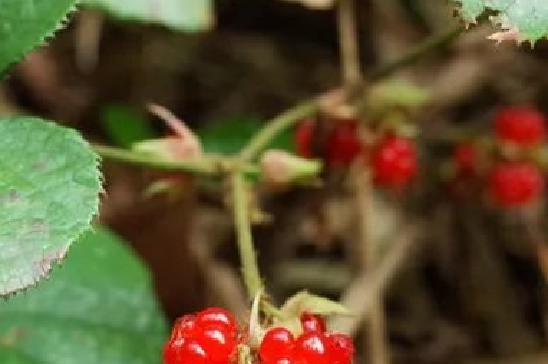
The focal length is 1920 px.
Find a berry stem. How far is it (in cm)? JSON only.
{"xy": [246, 234], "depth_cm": 25.7}
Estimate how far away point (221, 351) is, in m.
0.24
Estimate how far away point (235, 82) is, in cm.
38.2
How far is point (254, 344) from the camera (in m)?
0.24
